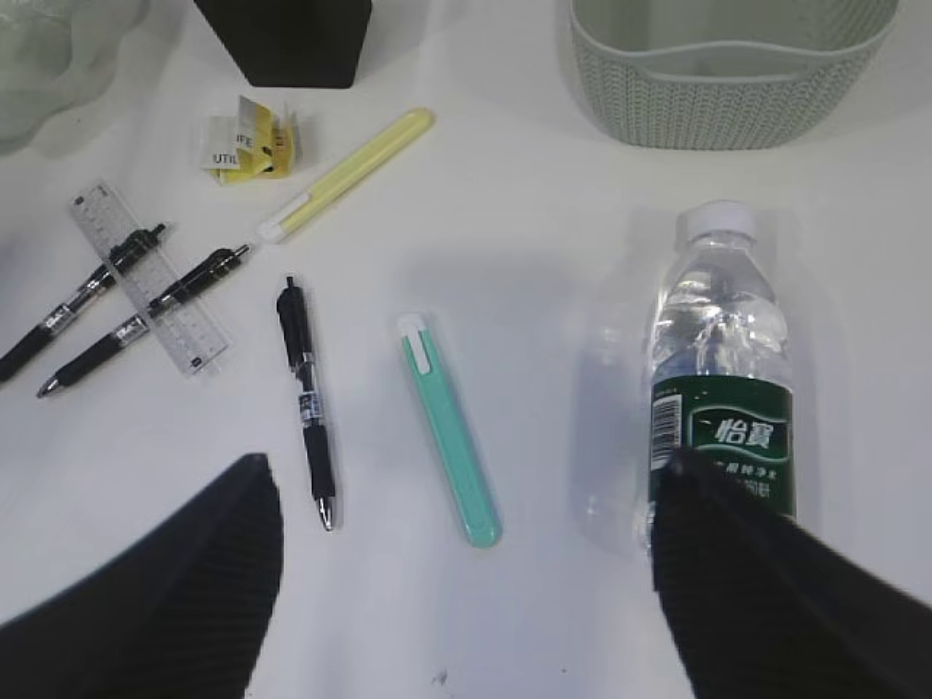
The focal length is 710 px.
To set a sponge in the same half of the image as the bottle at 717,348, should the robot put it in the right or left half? right
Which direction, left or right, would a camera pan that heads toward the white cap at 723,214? right
